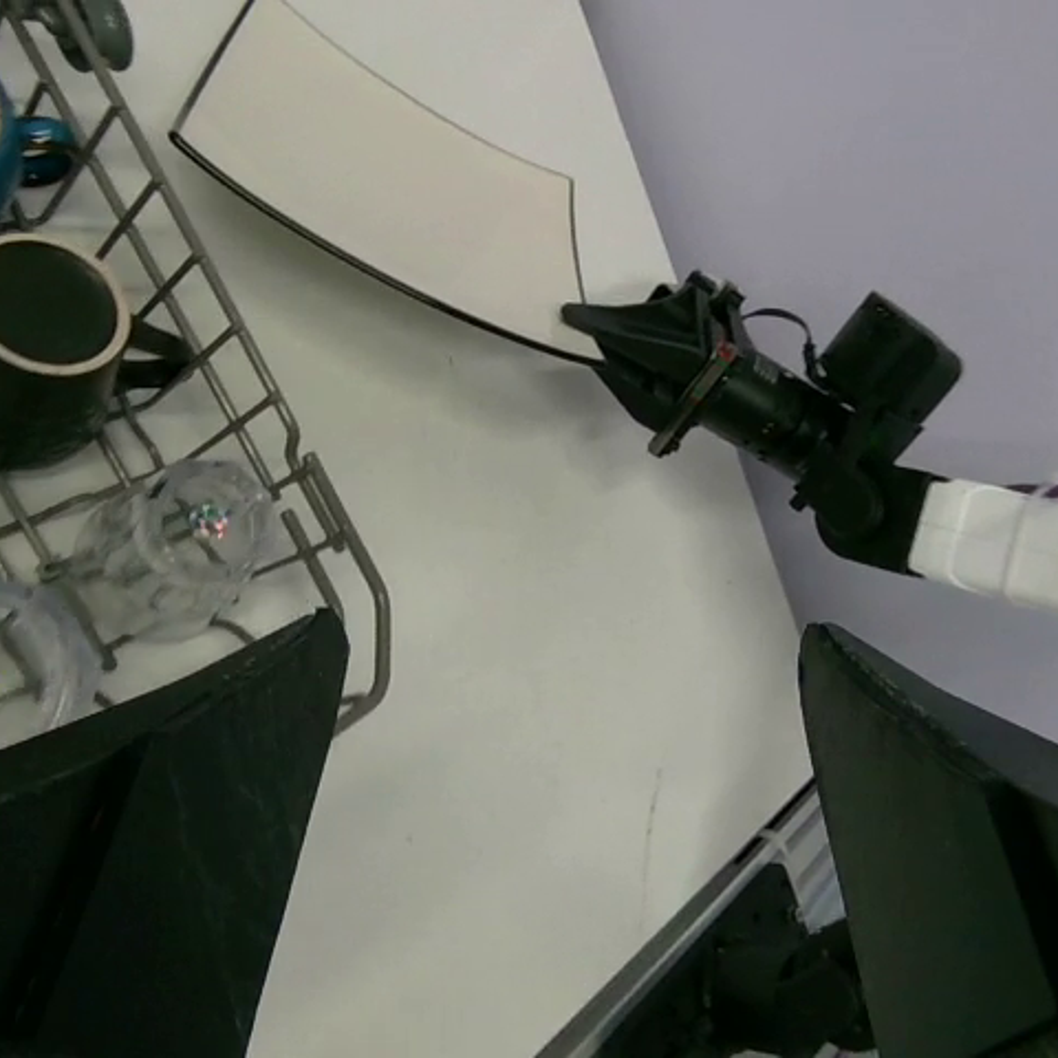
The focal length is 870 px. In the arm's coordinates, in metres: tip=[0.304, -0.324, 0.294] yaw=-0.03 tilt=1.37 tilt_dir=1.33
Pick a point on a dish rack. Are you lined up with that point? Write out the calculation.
Dish rack: at (12, 523)
Spot straight below the gripper: (64, 770)
Error right in the picture ≈ -0.042 m
Error up in the picture ≈ 0.089 m
Picture right, in the arm's axes = (cos(yaw), sin(yaw)) = (cos(-0.03), sin(-0.03)) = (1.000, -0.030)
Picture up, in the arm's axes = (-sin(yaw), cos(yaw)) = (0.030, 1.000)
Move = error right × picture right + error up × picture up = -0.042 × (1.000, -0.030) + 0.089 × (0.030, 1.000) = (-0.039, 0.090) m
Goal = tip + move = (0.304, -0.324) + (-0.039, 0.090) = (0.265, -0.234) m
Distance to move = √((-0.039)² + 0.090²) = 0.098 m
Lined up (within 0.02 m)? 0.098 ≥ 0.02, so no
